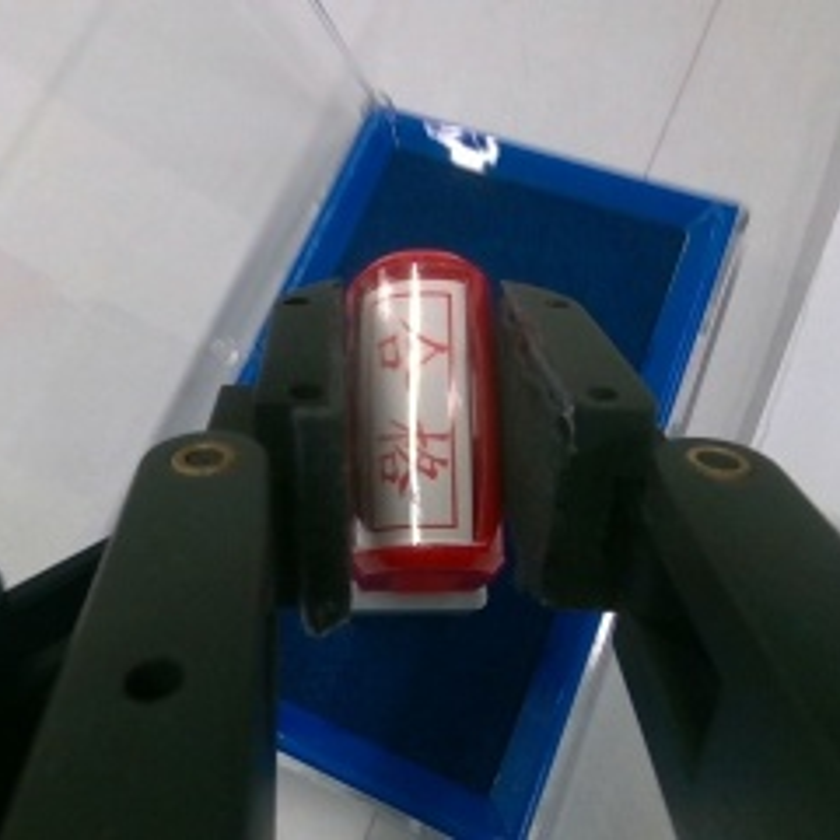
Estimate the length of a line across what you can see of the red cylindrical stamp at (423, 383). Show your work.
Actual size ≈ 4.7 cm
Edge pixels: (420, 253), (429, 588)
Apparent size = √((429 - 420)² + (588 - 253)²) = 335 px
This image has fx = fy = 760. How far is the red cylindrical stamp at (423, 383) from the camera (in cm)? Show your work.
Depth = focal length × actual size / apparent size = 760 × 4.7 / 335 = 10.7 cm
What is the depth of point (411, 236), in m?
0.164
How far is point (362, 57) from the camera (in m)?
0.198
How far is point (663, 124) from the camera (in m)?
0.181
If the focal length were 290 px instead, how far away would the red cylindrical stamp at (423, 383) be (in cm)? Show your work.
Depth = focal length × actual size / apparent size = 290 × 4.7 / 335 = 4.1 cm
